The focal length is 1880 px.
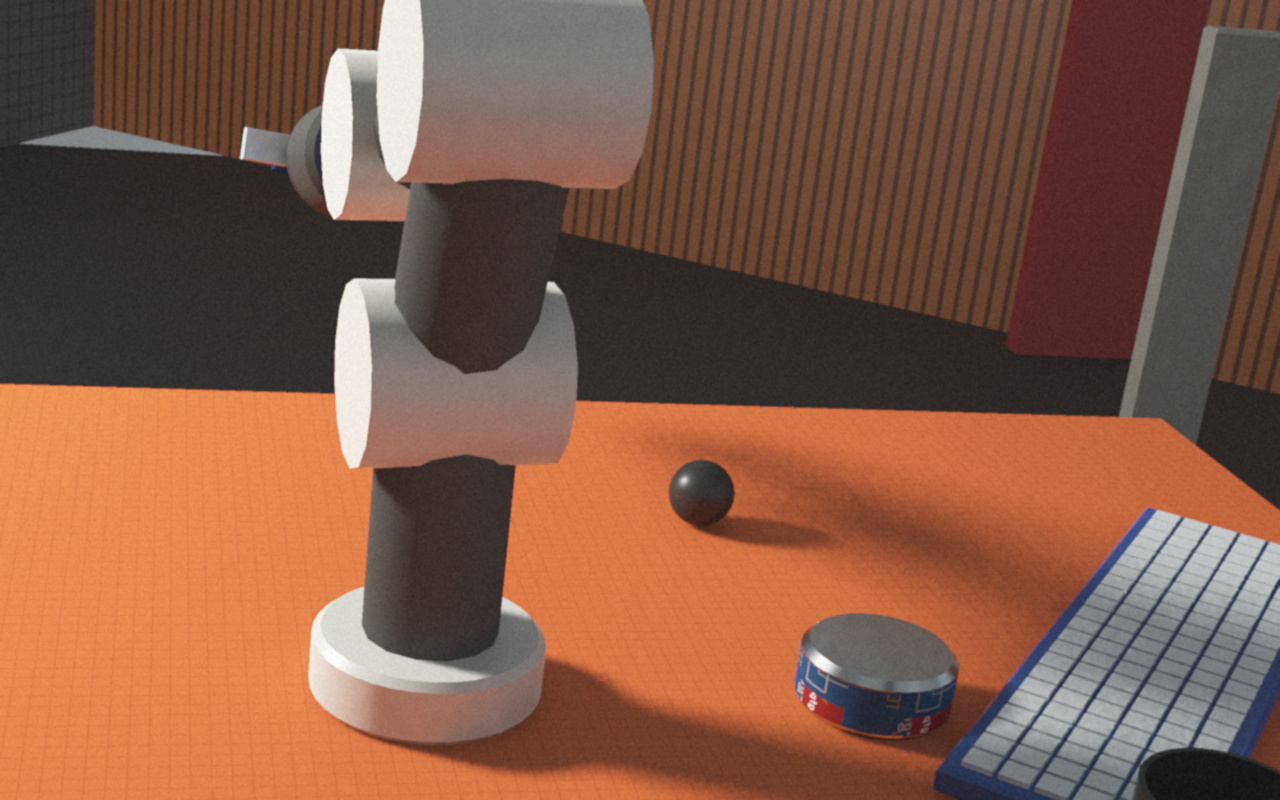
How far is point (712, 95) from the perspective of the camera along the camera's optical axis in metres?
4.61

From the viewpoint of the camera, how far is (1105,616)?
1.12m

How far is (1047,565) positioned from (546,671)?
1.250 ft

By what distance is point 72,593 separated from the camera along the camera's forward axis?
1.03 meters

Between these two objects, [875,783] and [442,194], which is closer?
[442,194]

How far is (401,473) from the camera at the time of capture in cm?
90.4

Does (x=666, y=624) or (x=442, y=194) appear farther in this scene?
(x=666, y=624)

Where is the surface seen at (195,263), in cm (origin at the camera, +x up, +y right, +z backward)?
(30.8, -100.3, -425.1)

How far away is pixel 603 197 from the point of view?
15.738 ft

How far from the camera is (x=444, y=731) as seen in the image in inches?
36.24

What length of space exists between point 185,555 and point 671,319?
321.2cm

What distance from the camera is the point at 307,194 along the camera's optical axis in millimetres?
1178

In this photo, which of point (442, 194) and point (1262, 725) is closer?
point (442, 194)

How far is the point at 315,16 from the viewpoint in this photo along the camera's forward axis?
16.316 feet

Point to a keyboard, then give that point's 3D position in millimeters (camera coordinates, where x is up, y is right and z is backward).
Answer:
(1135, 670), at (-152, 278, -1055)

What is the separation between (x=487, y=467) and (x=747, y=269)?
3825 mm

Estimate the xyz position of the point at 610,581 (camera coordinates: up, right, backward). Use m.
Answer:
(-0.108, -0.018, -1.123)

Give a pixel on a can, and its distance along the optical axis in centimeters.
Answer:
(876, 676), 97.3 centimeters

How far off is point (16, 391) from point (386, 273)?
3071mm
